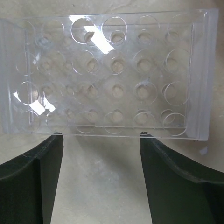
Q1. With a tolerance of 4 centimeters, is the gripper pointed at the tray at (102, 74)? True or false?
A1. True

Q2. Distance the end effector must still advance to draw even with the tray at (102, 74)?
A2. In the pointing direction, the distance still to close between the jaws and the tray at (102, 74) is 41 millimeters.

